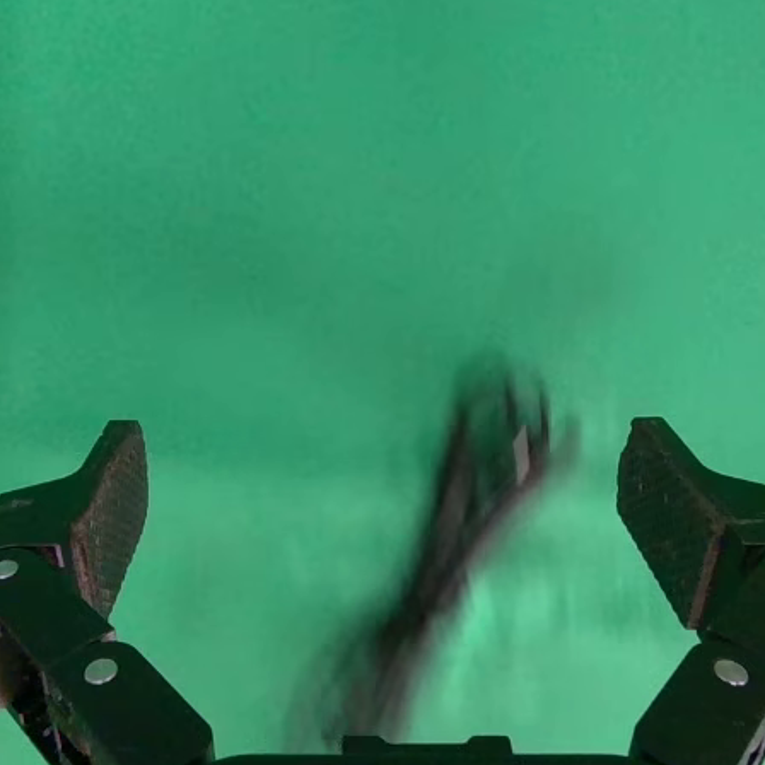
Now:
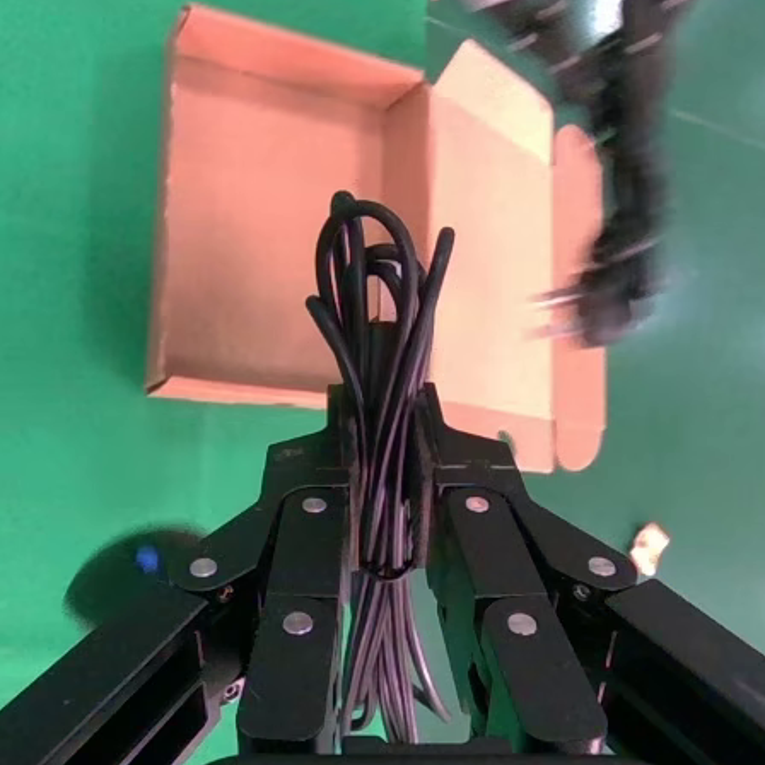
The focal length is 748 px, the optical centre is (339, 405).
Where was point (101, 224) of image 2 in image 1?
out of view
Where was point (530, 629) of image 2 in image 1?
on the gripper
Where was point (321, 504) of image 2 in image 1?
on the gripper
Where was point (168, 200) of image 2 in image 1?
out of view
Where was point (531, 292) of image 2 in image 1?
out of view
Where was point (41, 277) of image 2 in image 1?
out of view
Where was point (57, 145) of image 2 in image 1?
out of view
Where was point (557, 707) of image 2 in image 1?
on the gripper
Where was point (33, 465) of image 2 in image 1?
out of view
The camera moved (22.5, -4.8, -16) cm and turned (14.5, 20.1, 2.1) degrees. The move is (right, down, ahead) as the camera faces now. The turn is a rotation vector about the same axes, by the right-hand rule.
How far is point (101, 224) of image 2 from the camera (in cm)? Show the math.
Same point in image 1: out of view, so can't triangulate
Estimated depth ≈ 47.1 cm
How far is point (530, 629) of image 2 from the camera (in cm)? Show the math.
Same point in image 1: it moves with the camera, so can't triangulate
Estimated depth ≈ 8.7 cm
